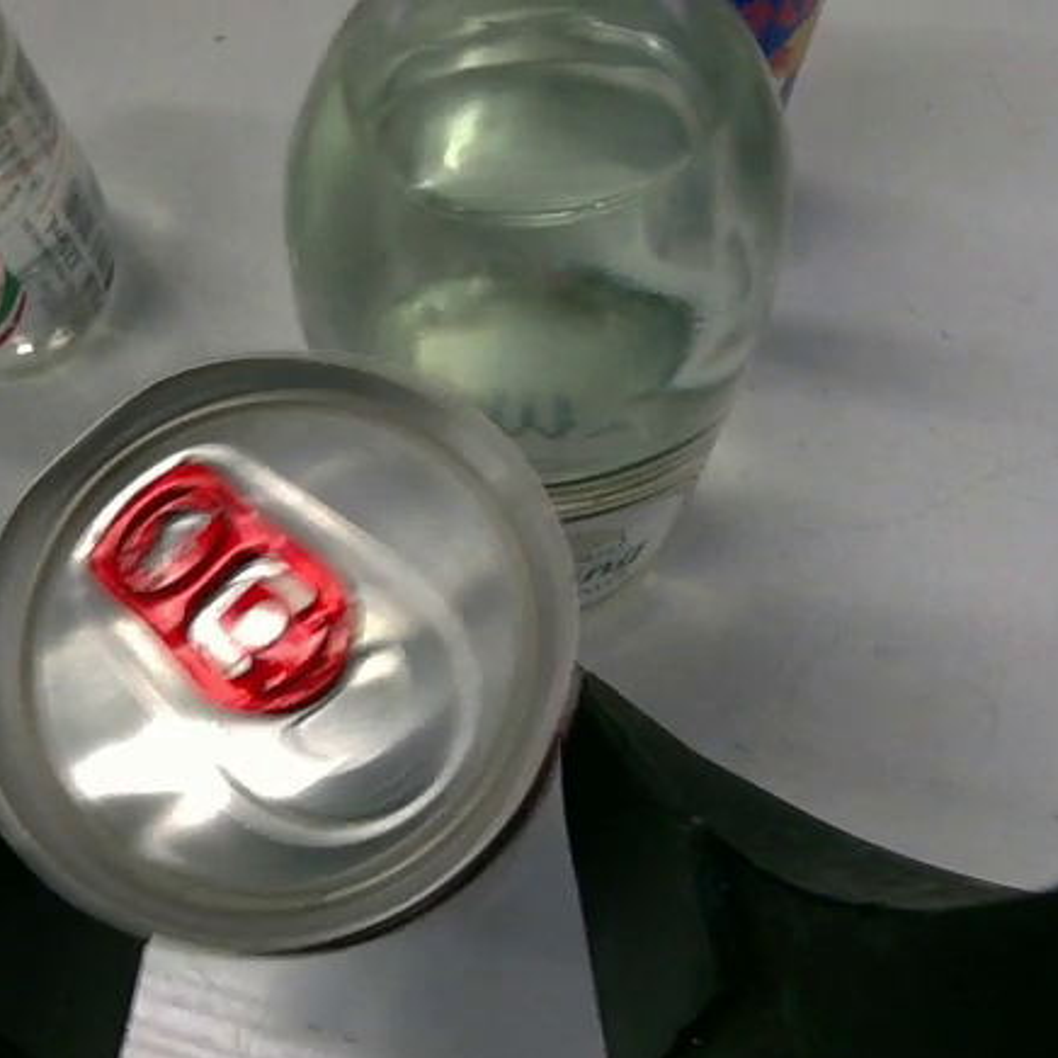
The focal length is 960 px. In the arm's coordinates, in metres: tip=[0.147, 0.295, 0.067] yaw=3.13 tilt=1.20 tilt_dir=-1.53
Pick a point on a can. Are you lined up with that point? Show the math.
Can: at (275, 632)
Going straight down, the gripper lands at: (371, 696)
Offset right in the picture ≈ 0.003 m
Offset up in the picture ≈ -0.008 m (measured parallel to the ground, though from here the point appears above the landing spot)
Picture right, in the arm's axes = (cos(yaw), sin(yaw)) = (cos(3.13), sin(3.13)) = (-1.000, 0.012)
Picture up, in the arm's axes = (-sin(yaw), cos(yaw)) = (-0.012, -1.000)
Move = offset right × picture right + offset up × picture up = 0.003 × (-1.000, 0.012) + (-0.008) × (-0.012, -1.000) = (-0.003, 0.008) m
Target = tip + move = (0.147, 0.295) + (-0.003, 0.008) = (0.144, 0.303) m
Length of the move = √((-0.003)² + 0.008²) = 0.009 m
Lined up (within 0.02 m)? 0.009 < 0.02, so yes
